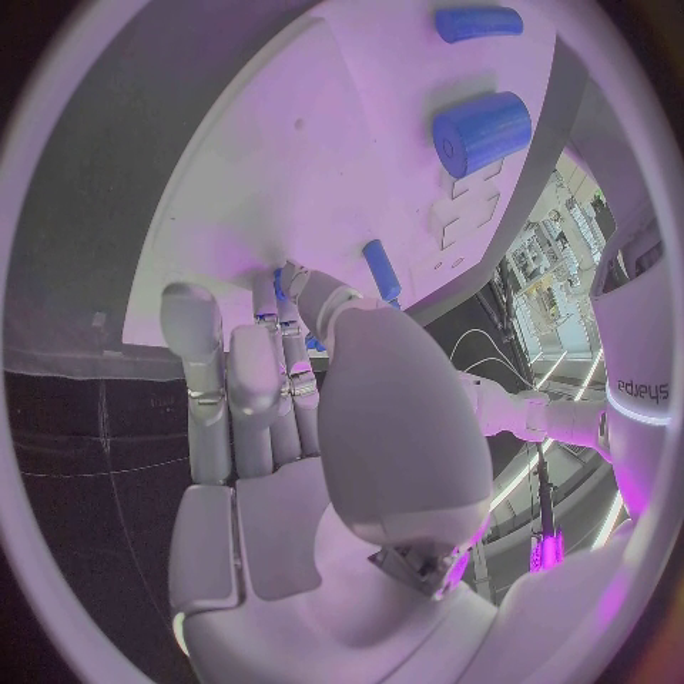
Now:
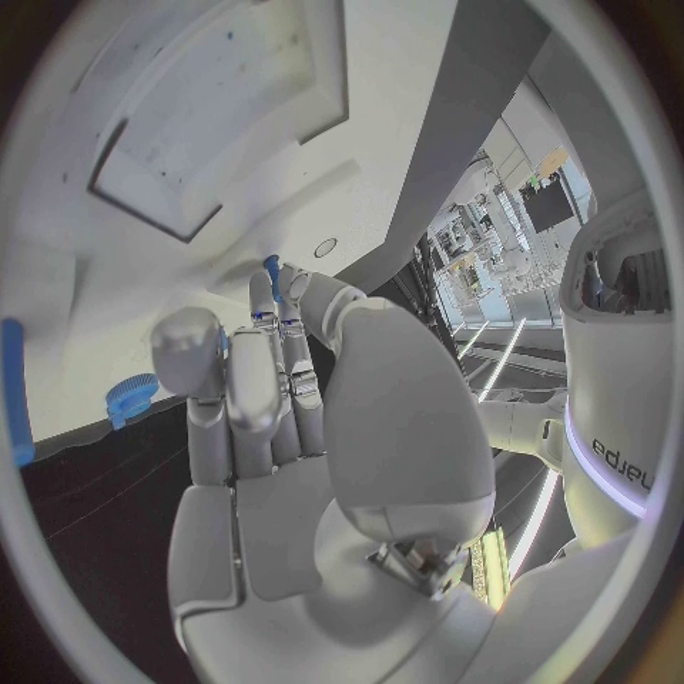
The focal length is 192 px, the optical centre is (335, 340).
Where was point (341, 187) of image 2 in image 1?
[472, 234]
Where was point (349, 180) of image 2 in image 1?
[476, 231]
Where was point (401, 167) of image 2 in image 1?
[495, 222]
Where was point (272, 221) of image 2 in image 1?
[448, 247]
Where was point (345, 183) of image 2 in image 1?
[474, 232]
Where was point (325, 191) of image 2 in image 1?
[467, 236]
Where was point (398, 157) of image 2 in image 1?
[495, 218]
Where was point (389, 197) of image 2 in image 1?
[488, 236]
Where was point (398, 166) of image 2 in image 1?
[494, 222]
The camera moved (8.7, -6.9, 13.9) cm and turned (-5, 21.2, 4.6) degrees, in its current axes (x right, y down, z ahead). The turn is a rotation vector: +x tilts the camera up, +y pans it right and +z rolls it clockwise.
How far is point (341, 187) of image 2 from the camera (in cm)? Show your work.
Same point in image 1: (472, 234)
Lens distortion: too large to triangulate
Depth ≈ 10.5 cm
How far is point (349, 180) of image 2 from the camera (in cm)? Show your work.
Same point in image 1: (476, 231)
Lens distortion: too large to triangulate
Depth ≈ 10.3 cm
